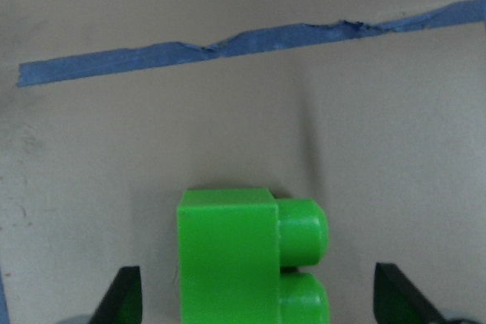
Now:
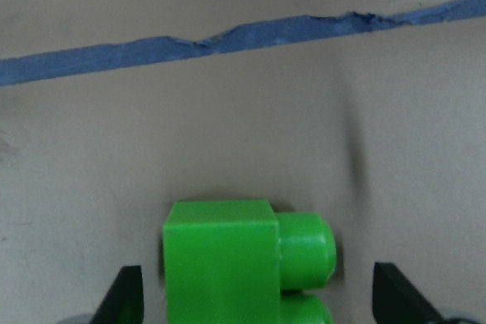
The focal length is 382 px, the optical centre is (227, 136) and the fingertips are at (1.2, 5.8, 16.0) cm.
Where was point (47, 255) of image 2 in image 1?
[68, 238]
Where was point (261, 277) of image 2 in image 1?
[262, 254]
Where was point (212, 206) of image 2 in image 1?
[218, 193]
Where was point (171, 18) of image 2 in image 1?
[182, 25]
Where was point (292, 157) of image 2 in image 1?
[289, 150]
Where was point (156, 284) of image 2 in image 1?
[168, 263]
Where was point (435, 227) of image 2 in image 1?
[419, 213]
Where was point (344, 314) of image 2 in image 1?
[338, 292]
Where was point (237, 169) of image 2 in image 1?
[240, 160]
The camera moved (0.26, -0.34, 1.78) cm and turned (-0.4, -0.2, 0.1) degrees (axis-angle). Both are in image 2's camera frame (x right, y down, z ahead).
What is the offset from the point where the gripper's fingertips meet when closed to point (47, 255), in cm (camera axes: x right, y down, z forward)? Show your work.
In image 1: (68, 238)
Lens distortion: small
Corrected for the turn = (68, 238) rotated by (0.4, 0.2, -0.1) degrees = (70, 235)
Shift in x = 70 - 47 = 23 px
Pixels from centre = 70 - 227 = -157 px
Depth = (focal length * move right - pixels from centre * move ahead) / shift = (382 * 0.26 - (-157) * 1.78) / 23 = (99.32 - (-279.46)) / 23 = 378.78 / 23 = 16.5 cm
Right of the camera = (x - centre x) * depth / focal length = (47 - 227) * 16.5 / 382 = -7.8 cm
Down from the camera = (y - centre y) * depth / focal length = (255 - 136) * 16.5 / 382 = 5.1 cm
Offset = (right, down, depth) - fingertips = (-7.8, 5.1, 16.5) - (1.2, 5.8, 16.0) = (-9.0, -0.7, 0.5) cm
Between the fingers? no
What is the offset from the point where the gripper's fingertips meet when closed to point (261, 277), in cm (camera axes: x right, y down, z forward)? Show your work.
In image 1: (262, 254)
Lens distortion: small
Corrected for the turn = (262, 254) rotated by (0.4, 0.2, -0.1) degrees = (263, 251)
Shift in y = 251 - 277 = -26 px
Pixels from centre = 251 - 136 = 115 px
Depth = (focal length * move down - pixels from centre * move ahead) / shift = (382 * (-0.34) - 115 * 1.78) / (-26) = (-129.88 - 204.7) / (-26) = -334.58 / (-26) = 12.9 cm
Right of the camera = (x - centre x) * depth / focal length = (261 - 227) * 12.9 / 382 = 1.1 cm
Down from the camera = (y - centre y) * depth / focal length = (277 - 136) * 12.9 / 382 = 4.8 cm
Offset = (right, down, depth) - fingertips = (1.1, 4.8, 12.9) - (1.2, 5.8, 16.0) = (-0.1, -1.0, -3.1) cm
Between the fingers? maybe
